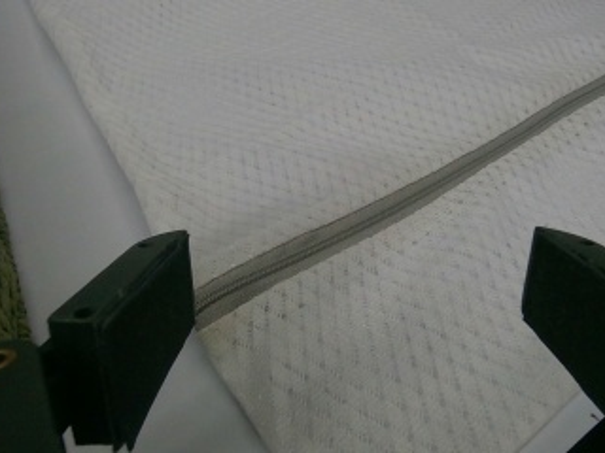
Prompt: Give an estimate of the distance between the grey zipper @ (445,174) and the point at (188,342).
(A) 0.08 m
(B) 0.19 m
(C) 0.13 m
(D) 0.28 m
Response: C

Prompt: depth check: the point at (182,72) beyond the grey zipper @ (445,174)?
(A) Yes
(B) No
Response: A

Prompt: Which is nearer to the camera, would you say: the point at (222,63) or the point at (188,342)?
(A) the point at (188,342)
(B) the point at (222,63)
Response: A

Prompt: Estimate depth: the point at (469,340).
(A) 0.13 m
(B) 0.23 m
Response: A

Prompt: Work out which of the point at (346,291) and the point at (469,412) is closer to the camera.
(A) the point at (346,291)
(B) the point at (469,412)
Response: B

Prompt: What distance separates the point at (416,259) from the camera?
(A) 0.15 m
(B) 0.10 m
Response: A

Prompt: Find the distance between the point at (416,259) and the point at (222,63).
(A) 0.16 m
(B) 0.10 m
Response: A

